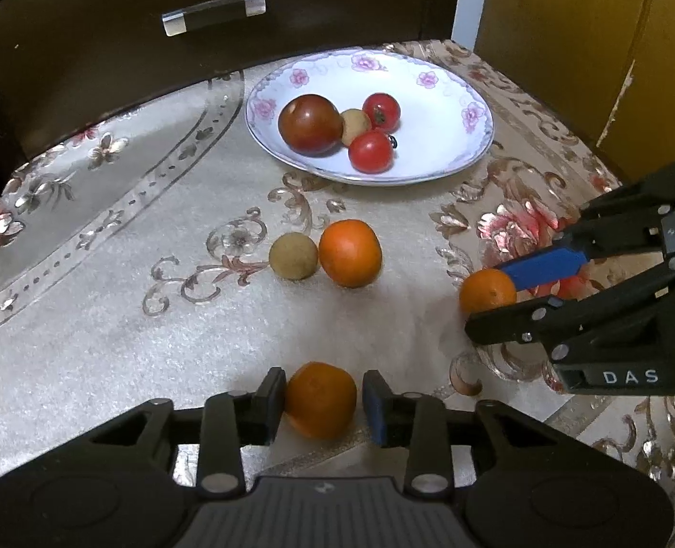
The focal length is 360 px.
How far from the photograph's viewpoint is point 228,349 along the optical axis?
0.171 metres

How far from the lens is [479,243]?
20.9cm

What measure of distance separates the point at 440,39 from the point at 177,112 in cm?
30.6

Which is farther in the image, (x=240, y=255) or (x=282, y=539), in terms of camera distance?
(x=240, y=255)

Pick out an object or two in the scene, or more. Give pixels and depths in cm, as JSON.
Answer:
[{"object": "floral-cloth-covered low table", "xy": [106, 307], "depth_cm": 17.8}, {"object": "large dark tomato", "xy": [310, 124], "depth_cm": 21.0}, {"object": "white floral plate", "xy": [446, 125], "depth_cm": 25.5}, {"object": "tan longan", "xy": [356, 125], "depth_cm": 22.3}, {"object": "orange mandarin", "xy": [320, 400], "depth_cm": 13.4}, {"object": "small tan-green longan", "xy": [293, 262], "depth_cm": 18.2}]

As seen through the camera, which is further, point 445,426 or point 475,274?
point 475,274

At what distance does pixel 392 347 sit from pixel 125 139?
27.8 centimetres

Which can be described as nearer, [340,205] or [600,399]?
[600,399]

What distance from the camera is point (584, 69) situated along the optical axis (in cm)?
52.0

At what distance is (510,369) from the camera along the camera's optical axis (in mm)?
167

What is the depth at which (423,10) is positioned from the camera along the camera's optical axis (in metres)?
0.308

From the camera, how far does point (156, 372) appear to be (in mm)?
161

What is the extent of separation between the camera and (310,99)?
0.211m

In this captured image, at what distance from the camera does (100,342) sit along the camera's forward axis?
166mm

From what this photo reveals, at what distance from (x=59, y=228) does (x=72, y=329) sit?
0.096 meters

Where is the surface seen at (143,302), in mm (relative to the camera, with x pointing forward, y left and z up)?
(182, 111, -15)

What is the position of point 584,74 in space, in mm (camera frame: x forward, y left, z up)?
(527, -520, 427)

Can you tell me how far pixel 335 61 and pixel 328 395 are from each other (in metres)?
0.279
